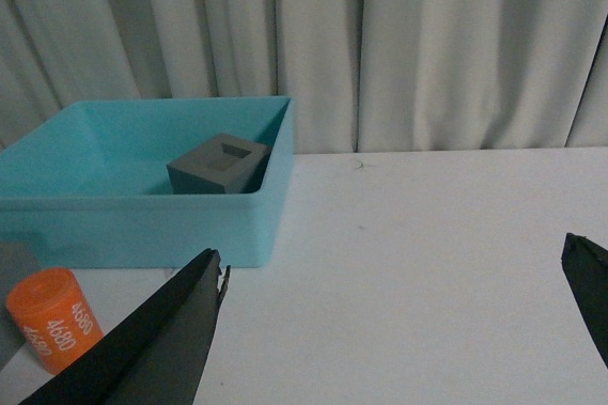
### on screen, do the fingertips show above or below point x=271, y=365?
Above.

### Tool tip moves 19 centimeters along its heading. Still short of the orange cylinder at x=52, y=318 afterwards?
No.

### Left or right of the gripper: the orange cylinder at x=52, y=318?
left

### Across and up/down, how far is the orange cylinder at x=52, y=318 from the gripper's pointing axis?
22.7 centimeters left / 19.7 centimeters down.

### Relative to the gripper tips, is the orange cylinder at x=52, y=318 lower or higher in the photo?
Lower.

